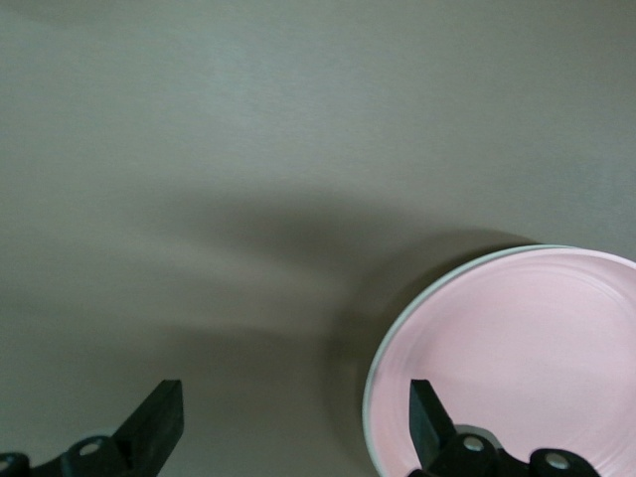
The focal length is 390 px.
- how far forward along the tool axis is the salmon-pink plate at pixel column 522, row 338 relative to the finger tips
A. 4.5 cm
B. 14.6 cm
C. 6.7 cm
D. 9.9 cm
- C
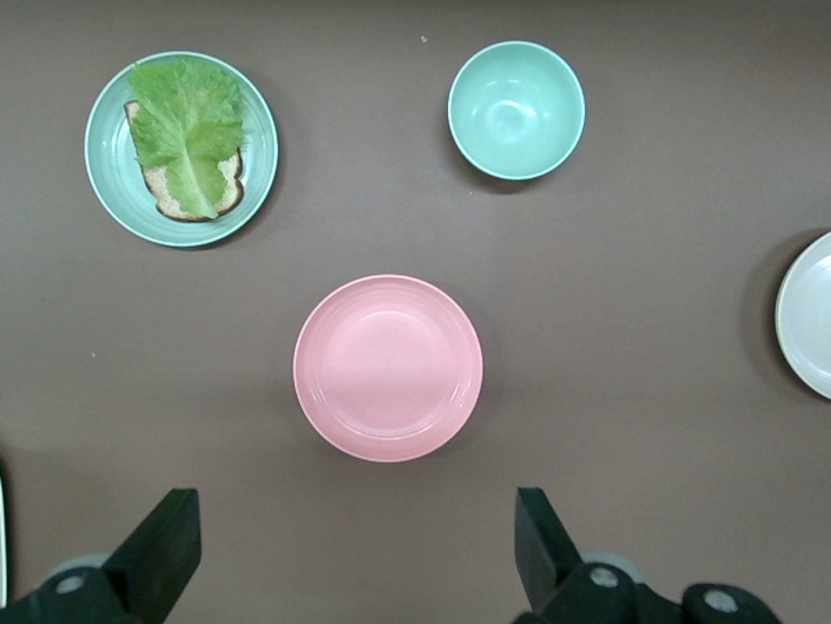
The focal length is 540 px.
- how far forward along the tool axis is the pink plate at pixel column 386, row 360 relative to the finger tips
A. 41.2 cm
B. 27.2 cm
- A
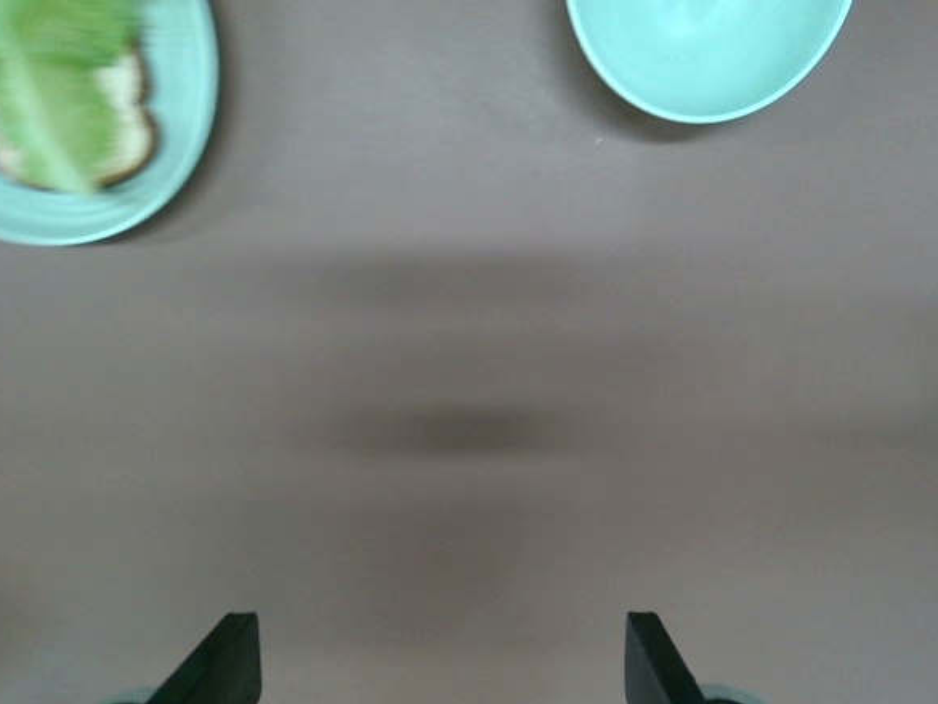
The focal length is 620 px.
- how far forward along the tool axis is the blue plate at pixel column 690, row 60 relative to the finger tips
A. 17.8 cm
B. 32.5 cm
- A
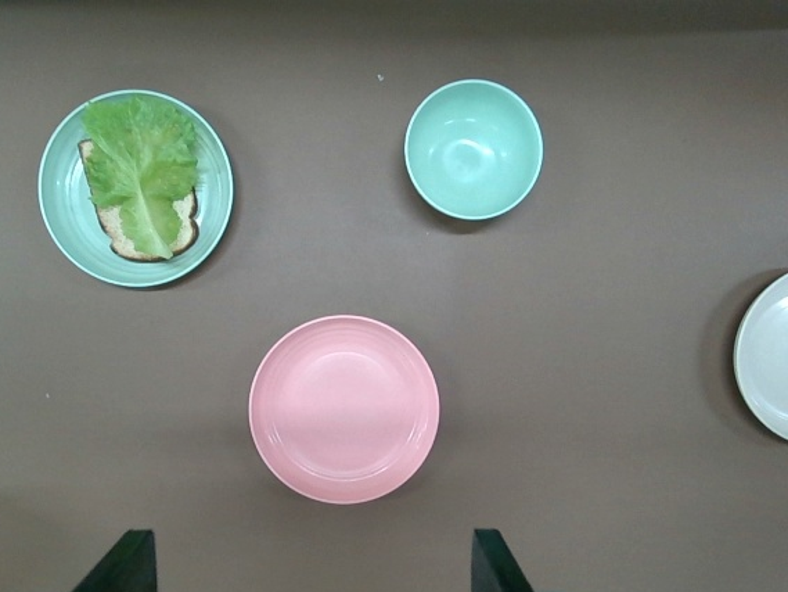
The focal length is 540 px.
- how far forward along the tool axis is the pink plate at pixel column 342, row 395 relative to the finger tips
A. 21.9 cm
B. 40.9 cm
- B
